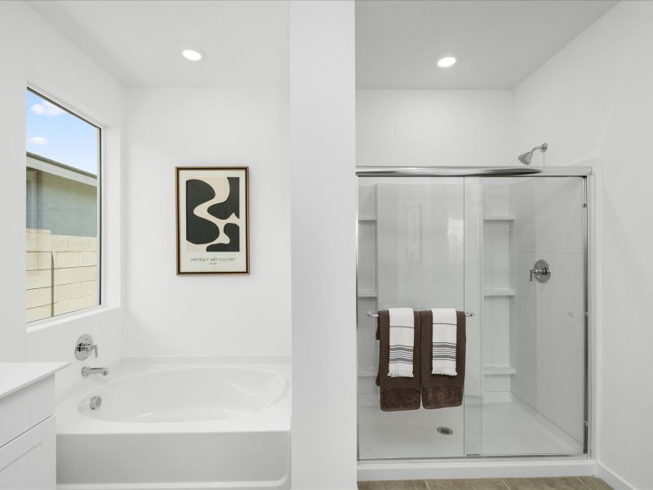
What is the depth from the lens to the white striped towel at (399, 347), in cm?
190.8
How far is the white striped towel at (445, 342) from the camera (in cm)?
192.1
